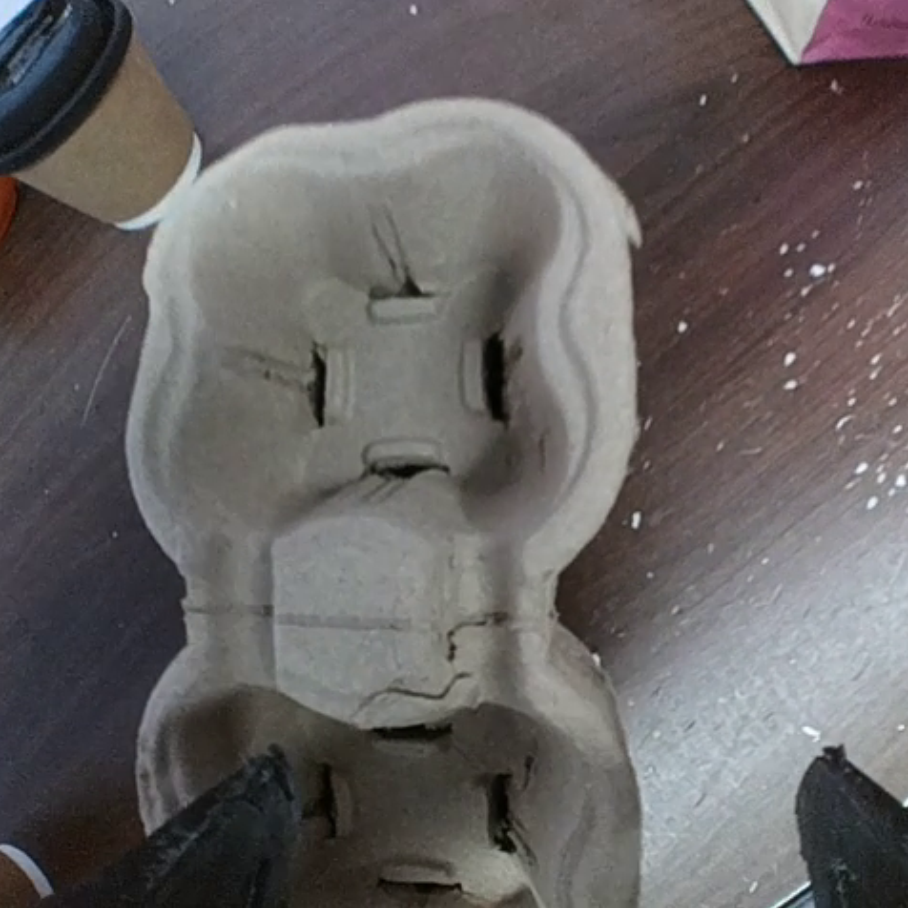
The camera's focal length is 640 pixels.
Prompt: Which word, left or right, makes 'the cup is not to the ___ of the gripper' false from the camera's view?
Response: left

Prompt: Ignoring the half of the frame that the cup is in, which half remains to look at, left or right?
Response: right

